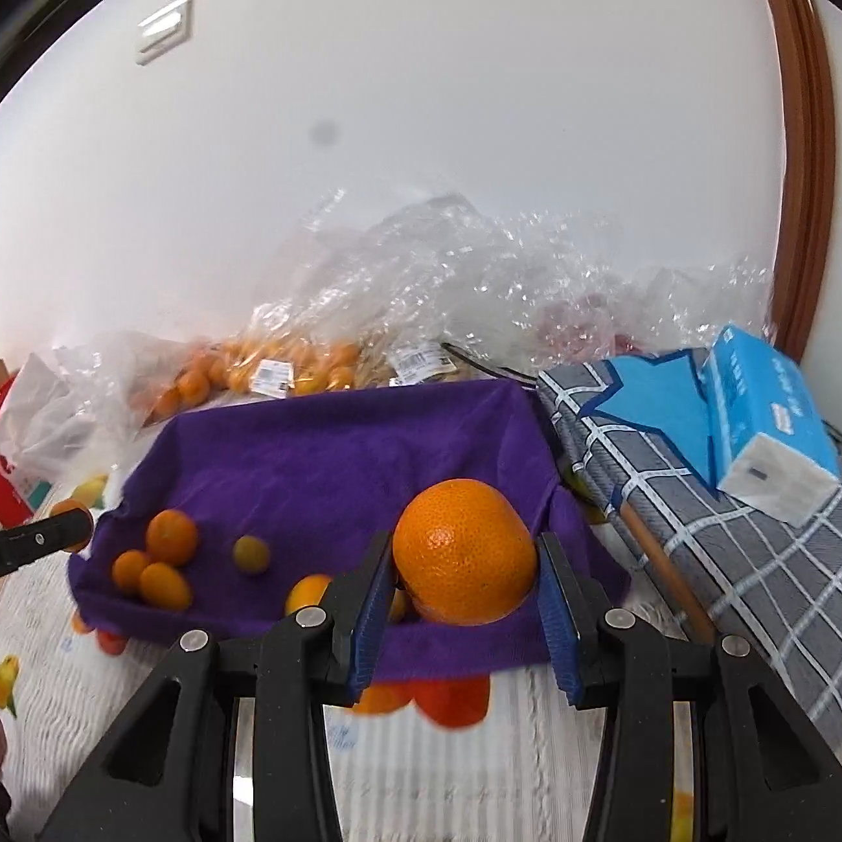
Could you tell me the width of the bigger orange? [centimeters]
3.8

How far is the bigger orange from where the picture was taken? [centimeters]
9.9

